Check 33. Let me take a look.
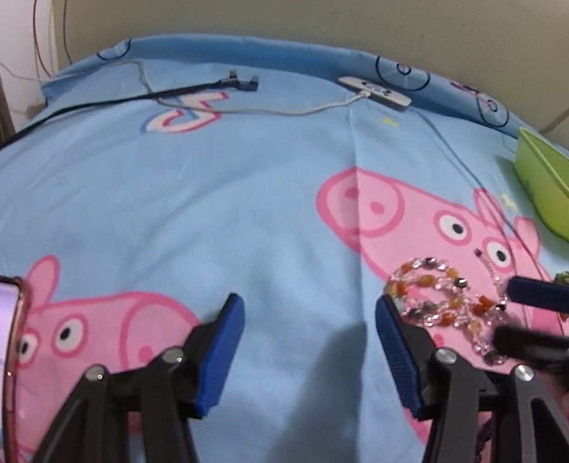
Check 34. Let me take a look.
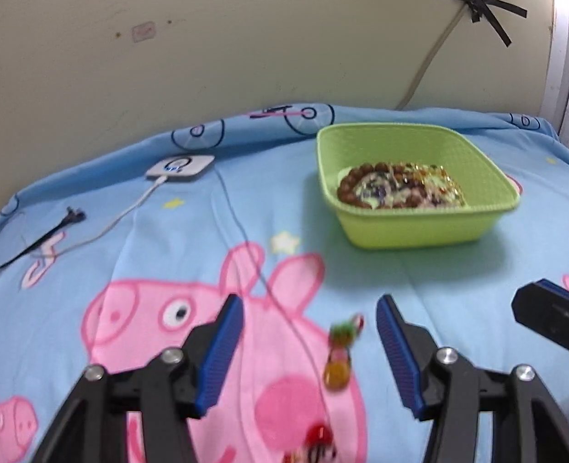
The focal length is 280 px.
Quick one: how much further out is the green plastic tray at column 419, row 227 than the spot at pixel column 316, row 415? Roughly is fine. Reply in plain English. 5 cm behind.
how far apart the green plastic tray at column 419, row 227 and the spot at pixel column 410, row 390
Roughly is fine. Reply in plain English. Around 14 cm, point to point.
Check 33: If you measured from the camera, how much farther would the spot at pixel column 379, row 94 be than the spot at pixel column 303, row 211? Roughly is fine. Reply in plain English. The gap is 14 cm.
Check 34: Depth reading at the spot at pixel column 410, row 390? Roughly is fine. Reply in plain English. The spot at pixel column 410, row 390 sits about 6 cm away.
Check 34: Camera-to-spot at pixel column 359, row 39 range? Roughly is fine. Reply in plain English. I'd say 32 cm.
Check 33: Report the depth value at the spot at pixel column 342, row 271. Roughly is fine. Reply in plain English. The camera is 14 cm from the spot at pixel column 342, row 271.
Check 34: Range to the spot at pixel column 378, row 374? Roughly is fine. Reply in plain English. Depth: 15 cm.
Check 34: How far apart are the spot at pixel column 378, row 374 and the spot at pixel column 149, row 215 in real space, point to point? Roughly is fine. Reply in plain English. My estimate is 28 cm.
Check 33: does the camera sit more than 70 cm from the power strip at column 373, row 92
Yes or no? no
